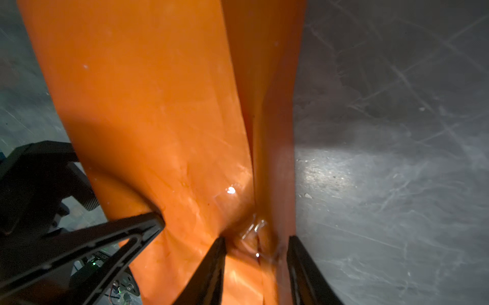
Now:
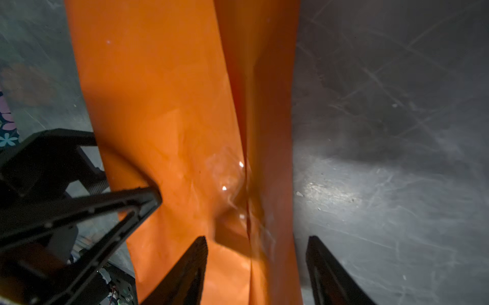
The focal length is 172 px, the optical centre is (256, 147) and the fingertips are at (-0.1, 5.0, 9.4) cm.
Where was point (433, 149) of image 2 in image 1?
[456, 157]
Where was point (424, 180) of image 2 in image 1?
[442, 186]
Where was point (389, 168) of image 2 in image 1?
[406, 174]
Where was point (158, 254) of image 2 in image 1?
[164, 275]
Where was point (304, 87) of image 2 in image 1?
[320, 85]
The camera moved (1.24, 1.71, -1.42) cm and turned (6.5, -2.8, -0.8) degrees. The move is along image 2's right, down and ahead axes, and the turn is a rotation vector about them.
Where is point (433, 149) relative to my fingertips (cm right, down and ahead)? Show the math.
Same point in image 1: (456, 157)
Lens distortion: small
Without the rotation = (456, 157) rotated by (-6.5, 2.8, 0.8) degrees = (480, 181)
Disparity in x = 480 - 433 = 47 px
Pixels from centre = 480 - 256 = 224 px
Depth = (focal length * move right - pixels from centre * move ahead) / disparity = (172 * 1.24 - 224 * (-1.42)) / 47 = (213.28 - (-318.08)) / 47 = 531.36 / 47 = 11.3 cm
Right of the camera = (x - centre x) * depth / focal length = (433 - 256) * 11.3 / 172 = 11.6 cm
Down from the camera = (y - centre y) * depth / focal length = (149 - 147) * 11.3 / 172 = 0.1 cm
Offset = (right, down, depth) - fingertips = (11.6, 0.1, 11.3) - (-0.1, 5.0, 9.4) = (11.7, -4.9, 1.9) cm
Between the fingers? no
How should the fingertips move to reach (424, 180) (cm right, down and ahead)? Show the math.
Same point in image 1: (442, 186)
Lens distortion: small
Without the rotation = (442, 186) rotated by (-6.5, 2.8, 0.8) degrees = (468, 213)
Disparity in x = 468 - 424 = 44 px
Pixels from centre = 468 - 256 = 212 px
Depth = (focal length * move right - pixels from centre * move ahead) / disparity = (172 * 1.24 - 212 * (-1.42)) / 44 = (213.28 - (-301.04)) / 44 = 514.32 / 44 = 11.7 cm
Right of the camera: about 11.5 cm
Down from the camera: about 2.1 cm
Offset = (right, down, depth) - fingertips = (11.5, 2.1, 11.7) - (-0.1, 5.0, 9.4) = (11.6, -2.9, 2.3) cm
Between the fingers? no
